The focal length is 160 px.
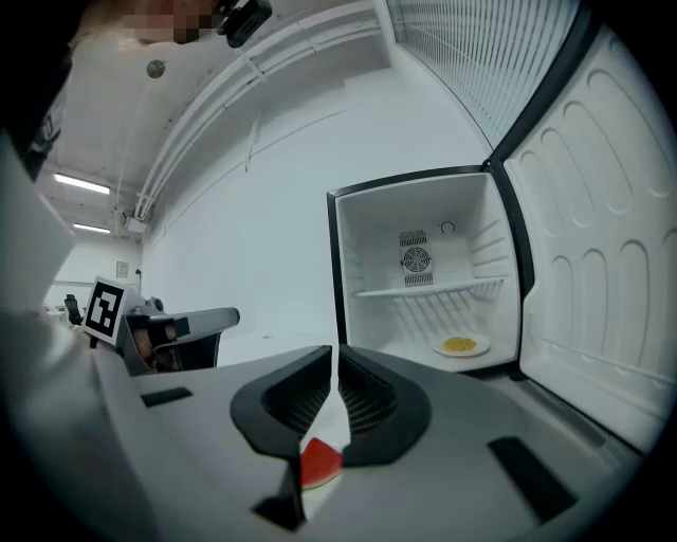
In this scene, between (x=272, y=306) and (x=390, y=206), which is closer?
(x=390, y=206)

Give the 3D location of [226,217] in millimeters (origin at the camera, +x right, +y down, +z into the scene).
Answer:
(-932, -432, 1147)

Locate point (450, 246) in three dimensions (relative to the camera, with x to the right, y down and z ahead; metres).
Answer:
(0.361, -0.074, 0.451)

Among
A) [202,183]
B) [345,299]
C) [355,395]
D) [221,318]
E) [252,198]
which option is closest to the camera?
[355,395]

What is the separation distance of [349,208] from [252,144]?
1.512 m

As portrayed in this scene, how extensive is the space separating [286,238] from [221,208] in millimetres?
918

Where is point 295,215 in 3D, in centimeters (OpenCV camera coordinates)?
(-24.0, -30.4, 86.2)

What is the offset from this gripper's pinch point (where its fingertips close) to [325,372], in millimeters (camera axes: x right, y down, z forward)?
(-2, 15, -11)

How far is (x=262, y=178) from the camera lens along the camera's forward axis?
101.8 centimetres

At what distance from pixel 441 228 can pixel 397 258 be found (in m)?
0.183

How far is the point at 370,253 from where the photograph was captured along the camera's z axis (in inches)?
21.50

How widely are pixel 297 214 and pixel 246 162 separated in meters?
0.893

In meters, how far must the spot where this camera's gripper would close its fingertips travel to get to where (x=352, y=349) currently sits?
0.019

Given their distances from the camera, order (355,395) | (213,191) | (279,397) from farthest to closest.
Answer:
1. (213,191)
2. (355,395)
3. (279,397)

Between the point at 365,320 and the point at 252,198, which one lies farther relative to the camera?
the point at 252,198

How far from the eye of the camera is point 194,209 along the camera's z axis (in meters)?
1.530

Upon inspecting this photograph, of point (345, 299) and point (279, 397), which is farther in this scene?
point (345, 299)

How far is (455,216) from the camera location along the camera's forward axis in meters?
0.427

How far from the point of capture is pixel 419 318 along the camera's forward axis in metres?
0.474

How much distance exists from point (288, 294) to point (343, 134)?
99.1cm

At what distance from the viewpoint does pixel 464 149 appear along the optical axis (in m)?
0.506

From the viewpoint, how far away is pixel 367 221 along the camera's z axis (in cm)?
47.4

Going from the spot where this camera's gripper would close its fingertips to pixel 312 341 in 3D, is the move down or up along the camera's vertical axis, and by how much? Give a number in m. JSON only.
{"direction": "down", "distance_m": 0.288}

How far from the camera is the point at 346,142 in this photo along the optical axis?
0.778 meters

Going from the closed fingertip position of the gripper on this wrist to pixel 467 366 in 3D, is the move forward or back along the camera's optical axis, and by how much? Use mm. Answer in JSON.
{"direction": "forward", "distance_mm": 142}

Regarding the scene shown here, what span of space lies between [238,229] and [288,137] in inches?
31.29

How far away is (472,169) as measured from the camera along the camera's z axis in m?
0.262
